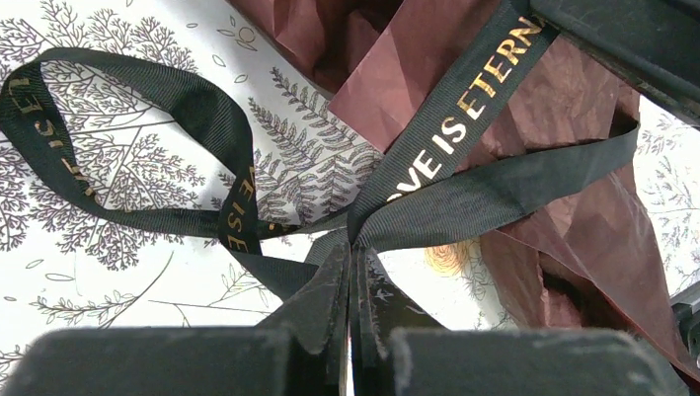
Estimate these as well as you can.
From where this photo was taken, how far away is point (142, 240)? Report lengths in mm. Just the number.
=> 180
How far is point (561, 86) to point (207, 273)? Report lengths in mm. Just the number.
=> 183
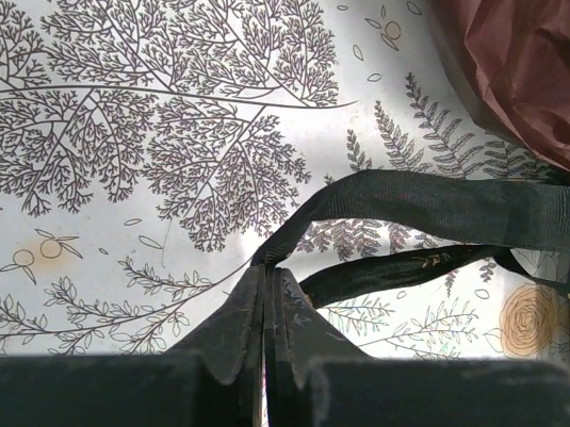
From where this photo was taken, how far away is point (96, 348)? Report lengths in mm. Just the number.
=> 162
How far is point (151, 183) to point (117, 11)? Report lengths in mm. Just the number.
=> 60
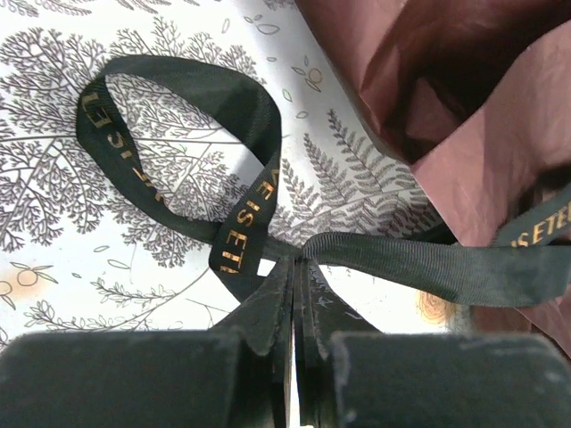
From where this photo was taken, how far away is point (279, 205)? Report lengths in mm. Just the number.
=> 196
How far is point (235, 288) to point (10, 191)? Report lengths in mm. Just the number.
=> 98
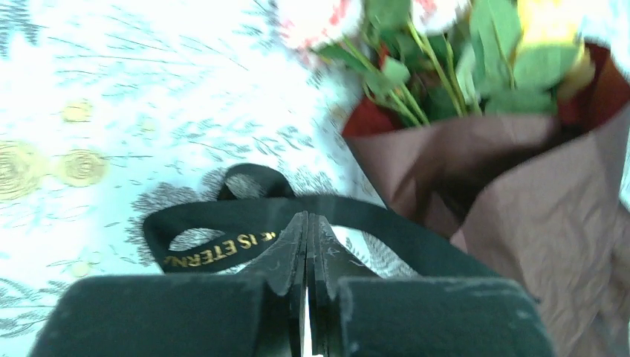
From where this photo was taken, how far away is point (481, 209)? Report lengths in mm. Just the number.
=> 196
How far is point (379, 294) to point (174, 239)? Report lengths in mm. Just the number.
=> 220
